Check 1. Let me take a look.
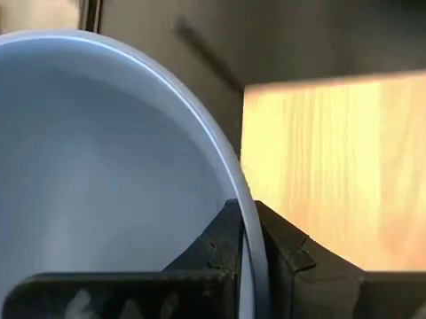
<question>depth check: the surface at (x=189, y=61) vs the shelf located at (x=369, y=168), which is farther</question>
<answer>The surface at (x=189, y=61)</answer>
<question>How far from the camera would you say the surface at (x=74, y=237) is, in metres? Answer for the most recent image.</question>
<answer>0.142 m</answer>
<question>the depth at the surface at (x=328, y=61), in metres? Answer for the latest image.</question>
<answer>0.308 m</answer>
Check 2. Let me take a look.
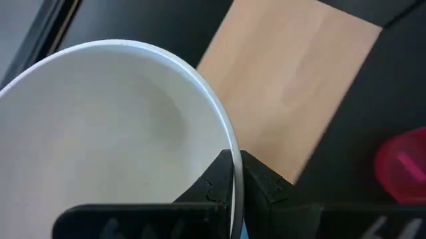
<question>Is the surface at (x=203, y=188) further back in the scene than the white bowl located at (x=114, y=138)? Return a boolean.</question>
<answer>False</answer>
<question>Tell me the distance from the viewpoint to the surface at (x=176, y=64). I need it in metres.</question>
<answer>0.111 m</answer>
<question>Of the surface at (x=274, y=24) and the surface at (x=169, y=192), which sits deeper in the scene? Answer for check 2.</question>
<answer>The surface at (x=274, y=24)</answer>
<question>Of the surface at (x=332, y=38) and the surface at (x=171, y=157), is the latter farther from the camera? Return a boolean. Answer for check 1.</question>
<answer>False</answer>
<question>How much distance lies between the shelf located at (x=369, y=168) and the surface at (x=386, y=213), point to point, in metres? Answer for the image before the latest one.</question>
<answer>0.039 m</answer>
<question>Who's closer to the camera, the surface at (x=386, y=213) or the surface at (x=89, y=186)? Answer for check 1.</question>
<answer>The surface at (x=89, y=186)</answer>
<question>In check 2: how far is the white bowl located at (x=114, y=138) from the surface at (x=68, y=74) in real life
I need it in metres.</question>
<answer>0.049 m</answer>
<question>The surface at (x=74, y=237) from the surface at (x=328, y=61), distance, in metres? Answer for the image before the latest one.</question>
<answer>0.293 m</answer>
